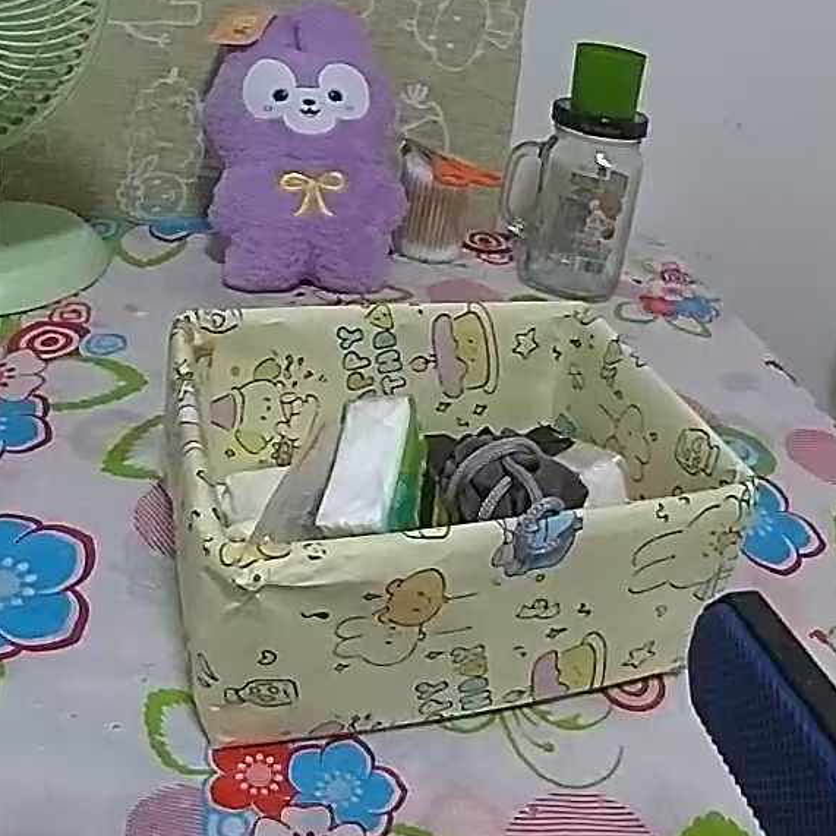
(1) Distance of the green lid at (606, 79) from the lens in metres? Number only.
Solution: 0.599
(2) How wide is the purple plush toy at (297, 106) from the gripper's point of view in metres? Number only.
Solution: 0.122
